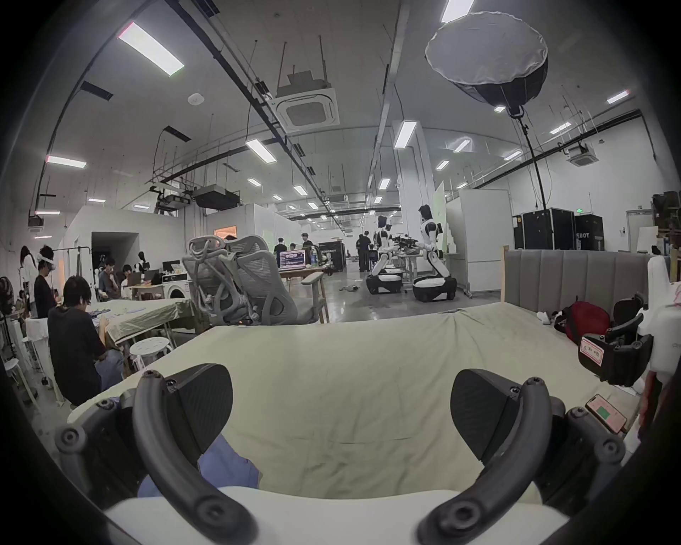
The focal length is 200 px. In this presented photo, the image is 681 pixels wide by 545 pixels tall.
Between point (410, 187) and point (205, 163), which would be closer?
point (205, 163)

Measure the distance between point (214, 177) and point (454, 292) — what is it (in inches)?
324.07

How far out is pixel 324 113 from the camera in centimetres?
268.9

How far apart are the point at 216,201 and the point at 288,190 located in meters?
2.890

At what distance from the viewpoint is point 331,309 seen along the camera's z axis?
131.28 inches

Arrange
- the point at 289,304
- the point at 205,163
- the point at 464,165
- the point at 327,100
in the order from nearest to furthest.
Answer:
the point at 289,304
the point at 327,100
the point at 205,163
the point at 464,165

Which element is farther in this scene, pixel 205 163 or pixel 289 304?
pixel 205 163

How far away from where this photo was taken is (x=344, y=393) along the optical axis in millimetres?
524

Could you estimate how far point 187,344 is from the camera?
2.885 feet

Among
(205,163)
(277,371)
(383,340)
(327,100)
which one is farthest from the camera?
(205,163)

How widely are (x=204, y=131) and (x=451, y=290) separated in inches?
288.38

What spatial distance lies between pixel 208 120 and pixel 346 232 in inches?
239.90

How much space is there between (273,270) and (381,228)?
10.636ft

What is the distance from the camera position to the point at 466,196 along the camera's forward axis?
2735 millimetres

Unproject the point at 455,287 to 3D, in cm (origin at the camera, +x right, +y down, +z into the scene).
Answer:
(179.9, 22.2, 286.0)

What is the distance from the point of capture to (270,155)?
4094mm

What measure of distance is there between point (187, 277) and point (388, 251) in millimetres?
3416

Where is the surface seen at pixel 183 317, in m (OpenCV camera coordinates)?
(-1.634, 0.457, 1.658)

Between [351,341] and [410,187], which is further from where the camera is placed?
[410,187]

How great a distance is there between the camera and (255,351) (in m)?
0.827

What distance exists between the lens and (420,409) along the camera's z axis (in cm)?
41.1

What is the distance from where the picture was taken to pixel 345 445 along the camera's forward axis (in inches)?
13.10

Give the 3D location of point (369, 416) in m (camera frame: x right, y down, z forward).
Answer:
(0.070, 0.358, 0.421)
